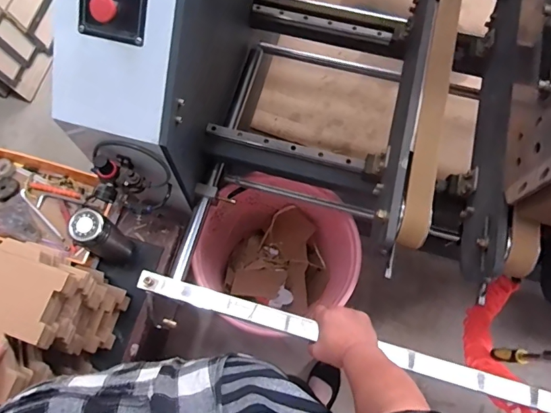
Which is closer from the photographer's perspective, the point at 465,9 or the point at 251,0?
the point at 251,0

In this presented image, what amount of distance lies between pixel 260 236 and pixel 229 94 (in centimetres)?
52.1

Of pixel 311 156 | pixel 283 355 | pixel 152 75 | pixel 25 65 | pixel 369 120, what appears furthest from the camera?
pixel 25 65

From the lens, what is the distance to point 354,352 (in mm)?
567

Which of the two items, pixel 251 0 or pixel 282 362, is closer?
pixel 251 0

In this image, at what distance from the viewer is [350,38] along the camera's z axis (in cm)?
104.4

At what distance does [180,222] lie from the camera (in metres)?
1.01

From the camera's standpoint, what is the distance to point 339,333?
2.019 ft

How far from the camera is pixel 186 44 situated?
697 millimetres

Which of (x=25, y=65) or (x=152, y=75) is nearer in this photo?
(x=152, y=75)

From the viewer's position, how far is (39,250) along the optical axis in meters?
0.70

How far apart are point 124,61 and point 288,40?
113.9cm

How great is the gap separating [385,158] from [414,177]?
0.14m

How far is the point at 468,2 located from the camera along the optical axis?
1641 millimetres

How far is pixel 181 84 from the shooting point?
28.17 inches

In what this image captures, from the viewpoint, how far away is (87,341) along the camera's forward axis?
78.5 cm

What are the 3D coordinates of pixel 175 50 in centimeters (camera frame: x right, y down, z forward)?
(-16.4, -25.6, 67.5)

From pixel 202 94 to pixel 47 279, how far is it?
461 millimetres

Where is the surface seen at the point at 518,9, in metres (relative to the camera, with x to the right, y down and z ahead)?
(0.482, -0.392, 0.860)

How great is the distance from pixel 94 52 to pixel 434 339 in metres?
1.24

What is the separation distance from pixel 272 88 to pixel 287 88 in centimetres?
6.4

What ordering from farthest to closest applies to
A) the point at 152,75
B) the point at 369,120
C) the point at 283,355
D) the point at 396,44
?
the point at 369,120, the point at 283,355, the point at 396,44, the point at 152,75

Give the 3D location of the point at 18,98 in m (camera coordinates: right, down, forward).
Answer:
(-1.260, -0.532, 1.970)
